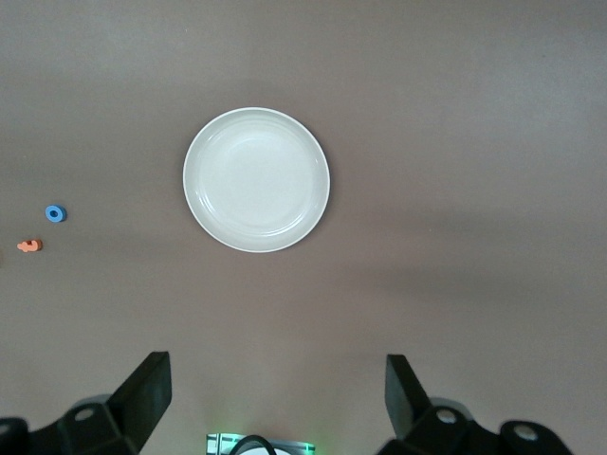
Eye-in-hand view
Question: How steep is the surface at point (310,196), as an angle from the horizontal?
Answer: 22 degrees

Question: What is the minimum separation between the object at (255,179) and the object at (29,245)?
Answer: 10 inches

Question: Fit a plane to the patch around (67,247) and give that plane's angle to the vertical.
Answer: 90 degrees

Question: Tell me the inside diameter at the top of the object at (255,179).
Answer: 7 inches

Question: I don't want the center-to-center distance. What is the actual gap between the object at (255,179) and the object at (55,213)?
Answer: 7 inches

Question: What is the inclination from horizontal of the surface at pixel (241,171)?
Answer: 1 degree

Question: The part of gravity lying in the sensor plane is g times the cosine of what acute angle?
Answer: 73 degrees

